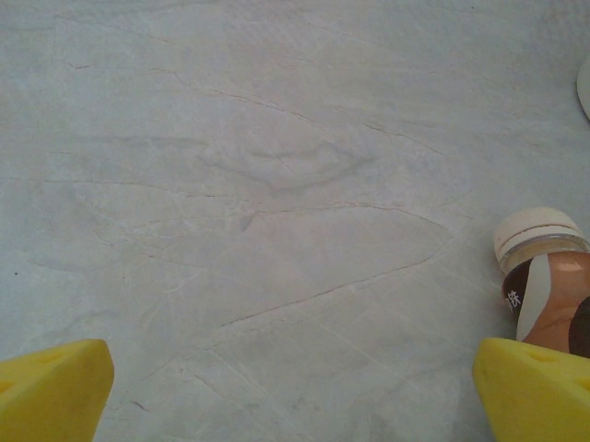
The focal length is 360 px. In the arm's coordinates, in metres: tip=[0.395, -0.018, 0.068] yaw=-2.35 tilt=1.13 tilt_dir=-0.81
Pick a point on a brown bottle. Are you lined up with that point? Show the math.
Brown bottle: at (544, 295)
Where the gripper would land if lowered vertically: (284, 402)
Gap right in the picture ≈ 0.091 m
Gap up in the picture ≈ 0.028 m
Picture right, in the arm's axes = (cos(yaw), sin(yaw)) = (cos(-2.35), sin(-2.35)) = (-0.703, -0.711)
Picture up, in the arm's axes = (-sin(yaw), cos(yaw)) = (0.711, -0.703)
Move = gap right · picture right + gap up · picture up = 0.091 · (-0.703, -0.711) + 0.028 · (0.711, -0.703) = (-0.044, -0.084) m
New position = tip + move = (0.395, -0.018) + (-0.044, -0.084) = (0.351, -0.102) m
Length of the move = √((-0.044)² + (-0.084)²) = 0.095 m
Lined up (within 0.02 m)? 0.095 ≥ 0.02, so no
